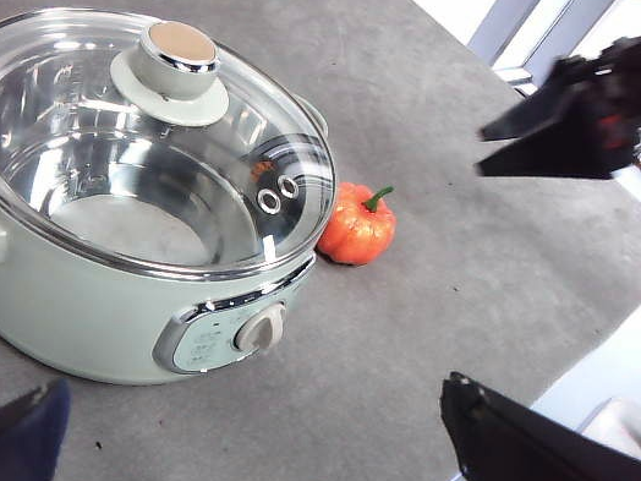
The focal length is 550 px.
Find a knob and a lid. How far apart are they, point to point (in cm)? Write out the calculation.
Knob: pixel (262, 329), depth ≈ 34.5 cm
Lid: pixel (120, 182), depth ≈ 47.1 cm
Difference across the image ≈ 16.5 cm
Depth difference = 47.1 - 34.5 = 12.6 cm
Straight-line distance = sqrt(difference across the image^2 + depth difference^2) = sqrt(16.5^2 + 12.6^2) = 20.8 cm
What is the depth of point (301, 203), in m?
0.384
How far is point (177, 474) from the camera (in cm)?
36.2
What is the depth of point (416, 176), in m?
0.692
